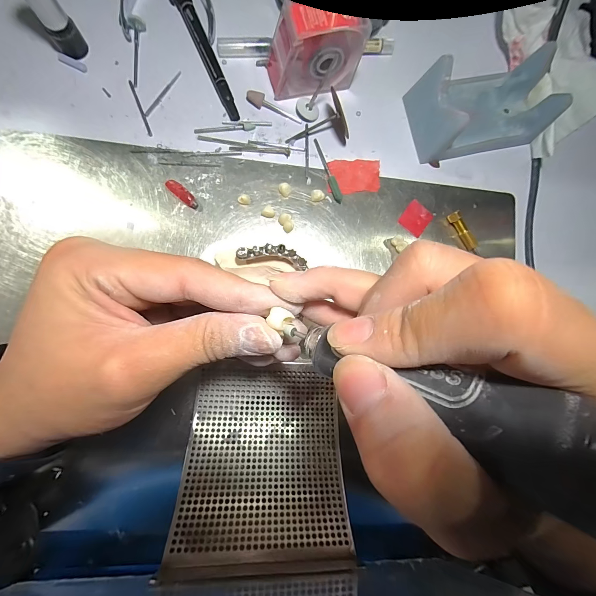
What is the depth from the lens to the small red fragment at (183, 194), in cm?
20.7
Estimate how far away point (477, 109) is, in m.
0.203
